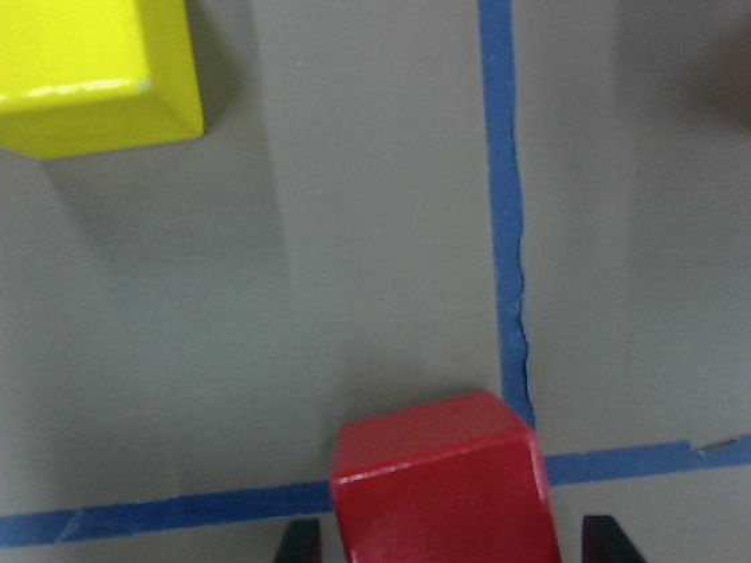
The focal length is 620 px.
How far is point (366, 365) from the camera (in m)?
0.191
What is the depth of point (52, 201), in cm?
18.1
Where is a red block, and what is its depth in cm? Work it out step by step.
Pixel: (440, 492)
Opposite edges: (346, 551), (548, 503)
Size in the image = sqrt((548 - 346)^2 + (551 - 503)^2) = 208 px
Actual size: about 5.0 cm
Depth = focal length * actual size / size in the image = 620 * 5.0 / 208 = 14.9 cm
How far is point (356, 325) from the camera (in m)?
0.190
